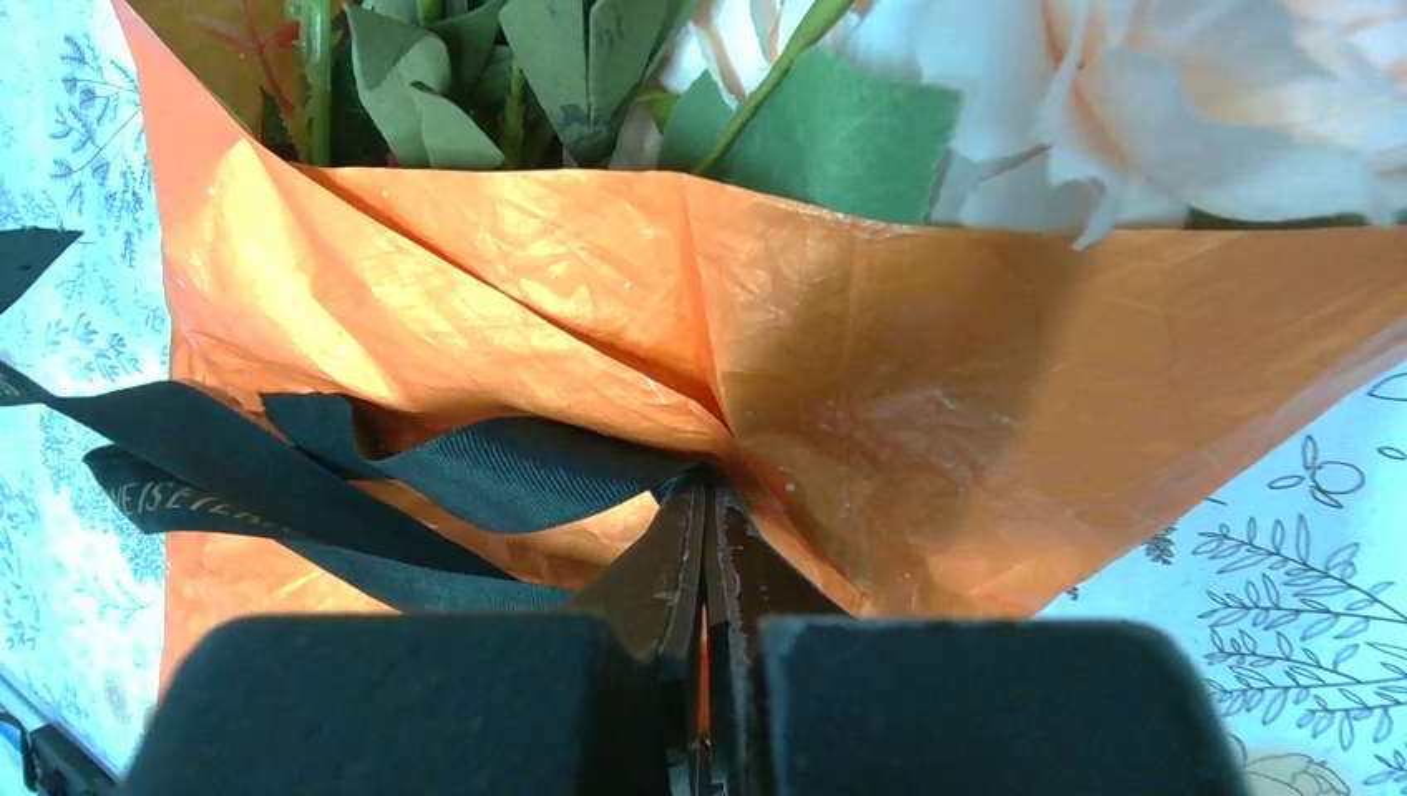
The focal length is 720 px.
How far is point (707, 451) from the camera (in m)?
0.13
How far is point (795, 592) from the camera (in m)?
0.09
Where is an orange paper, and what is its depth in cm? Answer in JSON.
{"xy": [969, 398], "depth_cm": 11.3}
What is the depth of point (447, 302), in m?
0.13
